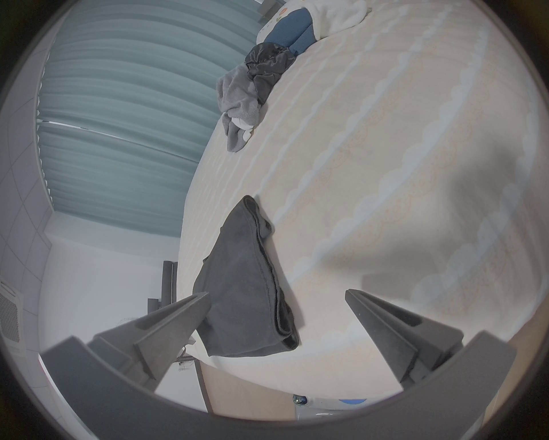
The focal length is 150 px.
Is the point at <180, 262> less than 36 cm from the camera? No.
